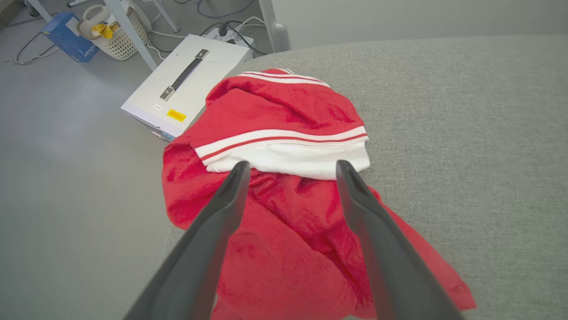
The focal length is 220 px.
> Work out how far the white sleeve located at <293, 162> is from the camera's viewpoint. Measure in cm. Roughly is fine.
around 17 cm
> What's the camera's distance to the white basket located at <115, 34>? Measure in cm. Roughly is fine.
around 79 cm
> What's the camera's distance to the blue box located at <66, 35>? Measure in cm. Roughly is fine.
around 84 cm
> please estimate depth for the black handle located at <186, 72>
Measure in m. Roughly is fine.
around 0.58 m
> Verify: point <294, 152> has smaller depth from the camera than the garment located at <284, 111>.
yes
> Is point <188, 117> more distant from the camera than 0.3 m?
yes
